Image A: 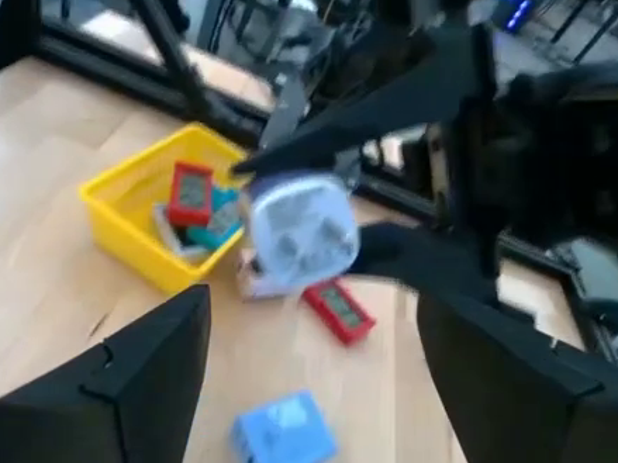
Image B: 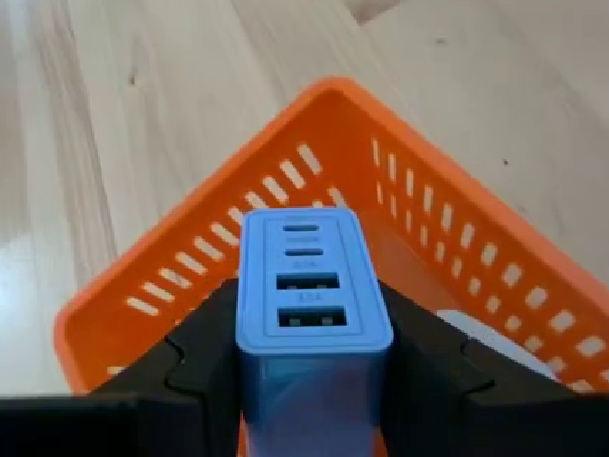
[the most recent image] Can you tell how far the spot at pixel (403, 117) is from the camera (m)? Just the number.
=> 0.181
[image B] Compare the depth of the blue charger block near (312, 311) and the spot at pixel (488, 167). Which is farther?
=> spot at pixel (488, 167)
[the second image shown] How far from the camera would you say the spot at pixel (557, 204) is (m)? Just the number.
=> 0.154
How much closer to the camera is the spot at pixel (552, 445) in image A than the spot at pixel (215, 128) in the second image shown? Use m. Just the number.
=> 0.143
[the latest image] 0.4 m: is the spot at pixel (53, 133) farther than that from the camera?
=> No
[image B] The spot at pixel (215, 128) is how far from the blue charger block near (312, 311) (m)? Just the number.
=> 0.146
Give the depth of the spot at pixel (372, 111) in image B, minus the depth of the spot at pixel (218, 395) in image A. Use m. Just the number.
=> -0.199
